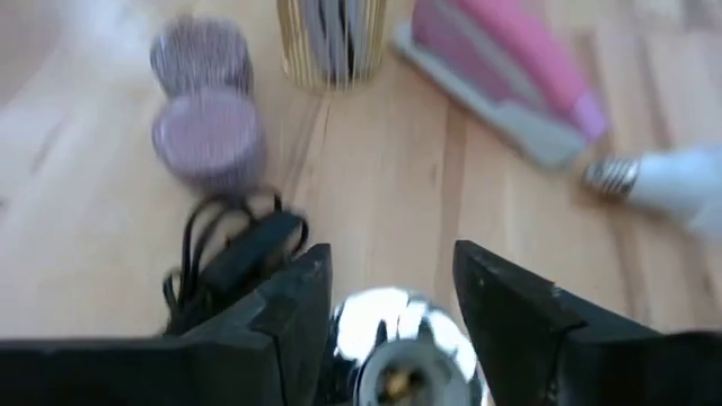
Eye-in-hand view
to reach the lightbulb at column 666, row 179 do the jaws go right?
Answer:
yes
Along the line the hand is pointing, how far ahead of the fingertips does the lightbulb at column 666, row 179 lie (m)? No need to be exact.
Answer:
About 0.12 m, forward only.
